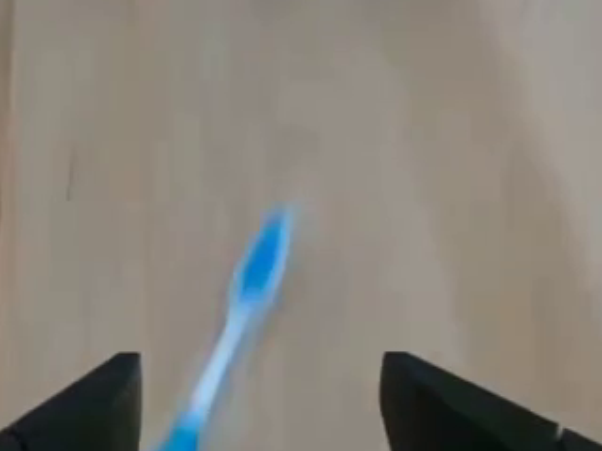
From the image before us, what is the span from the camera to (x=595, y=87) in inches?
10.00

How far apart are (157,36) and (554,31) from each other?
15.9 centimetres

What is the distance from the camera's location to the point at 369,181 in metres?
0.213

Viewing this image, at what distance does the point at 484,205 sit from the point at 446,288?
36 millimetres

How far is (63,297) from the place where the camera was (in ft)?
0.562

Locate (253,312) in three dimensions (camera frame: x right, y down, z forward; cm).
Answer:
(-1.5, 2.7, 18.1)

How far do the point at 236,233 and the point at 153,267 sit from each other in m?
0.029

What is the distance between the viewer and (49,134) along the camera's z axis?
19.9 centimetres

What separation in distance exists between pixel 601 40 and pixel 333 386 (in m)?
0.187

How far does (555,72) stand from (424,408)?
7.94 inches

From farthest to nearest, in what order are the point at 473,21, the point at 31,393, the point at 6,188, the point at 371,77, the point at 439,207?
the point at 473,21, the point at 371,77, the point at 439,207, the point at 6,188, the point at 31,393

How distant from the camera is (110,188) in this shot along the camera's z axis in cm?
19.3

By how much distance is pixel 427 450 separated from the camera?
3.48 inches

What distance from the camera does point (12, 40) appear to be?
0.712ft

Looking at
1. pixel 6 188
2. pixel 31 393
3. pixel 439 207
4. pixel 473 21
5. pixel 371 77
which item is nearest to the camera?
pixel 31 393

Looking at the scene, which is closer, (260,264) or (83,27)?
(260,264)

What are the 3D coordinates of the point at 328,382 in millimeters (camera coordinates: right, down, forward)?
(7, 46, 175)

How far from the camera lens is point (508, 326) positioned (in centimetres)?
19.5

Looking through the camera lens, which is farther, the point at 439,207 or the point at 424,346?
the point at 439,207

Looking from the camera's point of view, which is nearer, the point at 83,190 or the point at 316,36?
the point at 83,190

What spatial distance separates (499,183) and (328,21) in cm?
9.1

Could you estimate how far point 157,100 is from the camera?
0.215 m

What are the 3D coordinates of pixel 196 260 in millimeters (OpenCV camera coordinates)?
(-33, 11, 186)
